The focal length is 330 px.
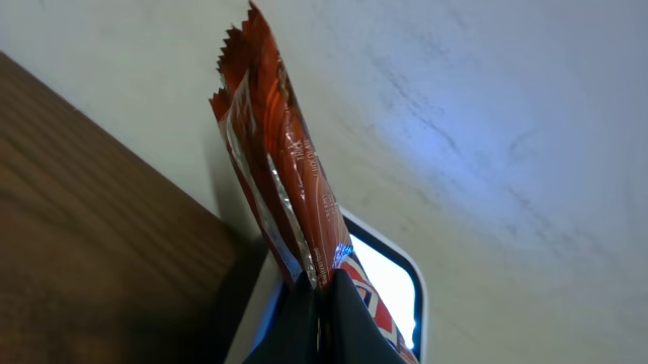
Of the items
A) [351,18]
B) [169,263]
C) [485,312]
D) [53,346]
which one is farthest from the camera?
[485,312]

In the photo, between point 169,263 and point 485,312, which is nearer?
point 169,263

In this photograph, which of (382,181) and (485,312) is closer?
(382,181)

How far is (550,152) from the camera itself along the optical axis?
0.176m

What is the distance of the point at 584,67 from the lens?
6.06 inches

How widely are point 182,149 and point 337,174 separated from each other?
0.332 ft

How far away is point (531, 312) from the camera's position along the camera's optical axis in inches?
8.96

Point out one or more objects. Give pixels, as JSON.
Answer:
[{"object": "red snack packet", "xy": [284, 161]}]

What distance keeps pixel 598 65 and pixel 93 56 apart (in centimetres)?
26.8

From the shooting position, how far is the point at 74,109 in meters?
0.209

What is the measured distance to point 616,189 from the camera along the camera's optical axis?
178mm

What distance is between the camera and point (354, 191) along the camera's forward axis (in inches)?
8.09

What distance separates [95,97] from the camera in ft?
0.670

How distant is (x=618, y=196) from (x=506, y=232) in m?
0.059

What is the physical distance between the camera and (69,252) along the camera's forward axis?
0.152 meters

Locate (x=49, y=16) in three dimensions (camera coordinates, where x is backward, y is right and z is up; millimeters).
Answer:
(-186, -155, 94)

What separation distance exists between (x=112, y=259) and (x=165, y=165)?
7.4 centimetres

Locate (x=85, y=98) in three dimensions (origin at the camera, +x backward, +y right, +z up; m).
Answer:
(-0.206, -0.149, 0.052)
